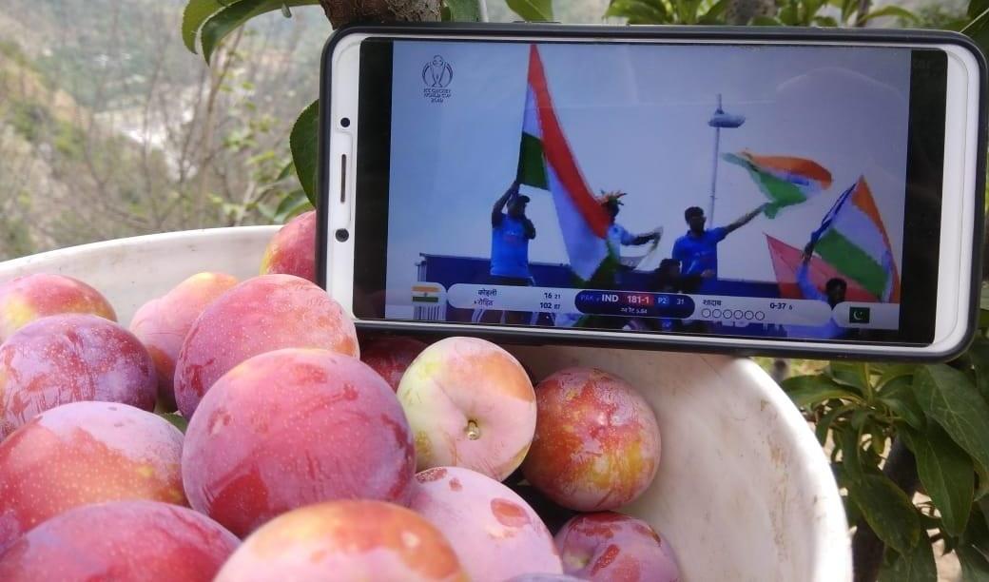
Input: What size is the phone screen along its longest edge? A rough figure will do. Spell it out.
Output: five inches
